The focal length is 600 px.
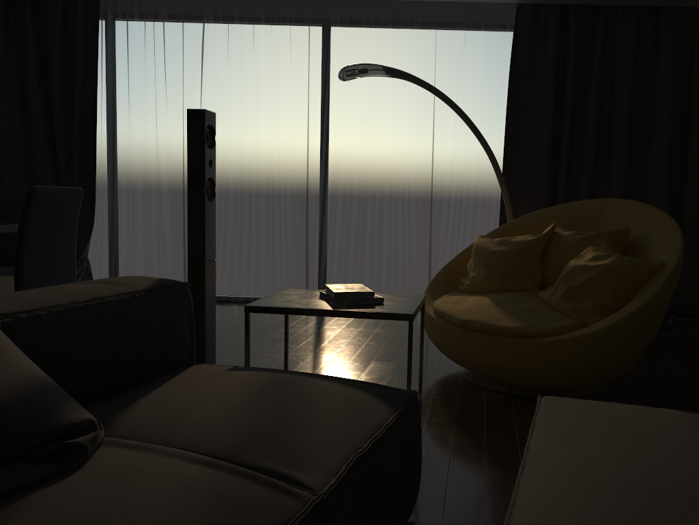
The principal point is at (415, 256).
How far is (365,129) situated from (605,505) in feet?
14.8

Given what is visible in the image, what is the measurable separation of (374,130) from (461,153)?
79 centimetres

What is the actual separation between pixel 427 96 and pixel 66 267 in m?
3.21

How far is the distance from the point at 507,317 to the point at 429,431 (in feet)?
2.39

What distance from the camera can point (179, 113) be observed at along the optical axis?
5242mm

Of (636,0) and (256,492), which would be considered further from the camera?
(636,0)

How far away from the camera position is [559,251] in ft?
11.0

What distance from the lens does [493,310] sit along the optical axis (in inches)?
120

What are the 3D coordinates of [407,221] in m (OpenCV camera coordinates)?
(-0.07, -0.31, 5.29)

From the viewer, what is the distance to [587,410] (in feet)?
5.27

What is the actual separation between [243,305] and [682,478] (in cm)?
456

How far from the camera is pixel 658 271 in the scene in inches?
111

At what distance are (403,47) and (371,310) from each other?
3678 mm

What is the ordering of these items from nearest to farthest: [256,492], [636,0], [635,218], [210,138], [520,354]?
[256,492]
[210,138]
[520,354]
[635,218]
[636,0]

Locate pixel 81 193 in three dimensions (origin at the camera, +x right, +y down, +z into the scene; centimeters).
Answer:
(-169, -32, 304)

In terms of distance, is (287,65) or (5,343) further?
(287,65)

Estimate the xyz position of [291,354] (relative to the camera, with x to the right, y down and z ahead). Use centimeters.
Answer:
(-75, 59, 365)

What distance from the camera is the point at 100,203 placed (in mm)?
5337

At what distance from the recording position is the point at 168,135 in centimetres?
528

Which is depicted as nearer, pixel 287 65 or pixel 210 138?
pixel 210 138

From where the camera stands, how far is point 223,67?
5.24 meters

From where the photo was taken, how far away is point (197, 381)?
1654 mm

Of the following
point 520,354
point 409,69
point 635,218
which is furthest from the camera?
point 409,69
